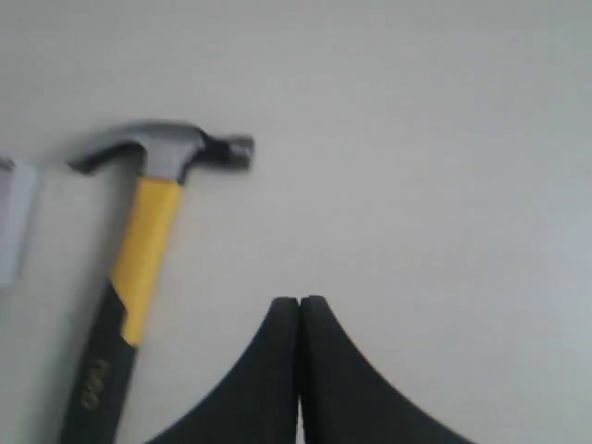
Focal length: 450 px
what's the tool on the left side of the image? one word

Hammer

Estimate depth: the spot at pixel (455, 240). Measure in inches.

11.4 inches

depth from camera for the spot at pixel (77, 167)
Measure in inches.

11.6 inches

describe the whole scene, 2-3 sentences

A slightly blurry view of a plain, light grey surface with a claw hammer on the left, its metal head toward the top and its yellow and black handle running down to the bottom edge. Part of a pale object with a dark bit at its top is cut off at the left edge. A dark, pointed shape, likely the gripper, pokes up from the bottom, and the right side of the surface is empty.

Is the point near (17, 222) or the spot at pixel (241, 425) the nearer one?

the spot at pixel (241, 425)

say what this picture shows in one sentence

A claw hammer with a yellow and black handle lies on a pale surface, with a dark pointed gripper part at the bottom of the frame.

Compute the depth of the hammer near (140, 251) in camera coordinates. Measure in inches.

10.6 inches

